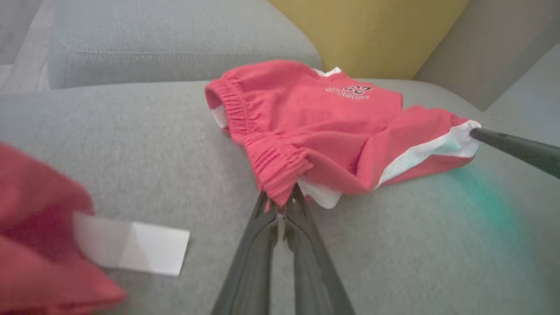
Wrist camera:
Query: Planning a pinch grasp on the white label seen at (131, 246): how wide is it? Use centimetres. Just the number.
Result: 2.5
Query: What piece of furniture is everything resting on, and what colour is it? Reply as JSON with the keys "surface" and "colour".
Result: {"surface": "sofa", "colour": "grey"}
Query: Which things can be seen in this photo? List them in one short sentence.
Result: There is a red and white garment, more red fabric with a white label, a yellow cushion, a grey sofa and dark gripper fingers.
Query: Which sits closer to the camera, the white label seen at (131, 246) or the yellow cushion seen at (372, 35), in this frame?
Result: white label
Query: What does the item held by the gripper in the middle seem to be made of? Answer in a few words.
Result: Soft fabric
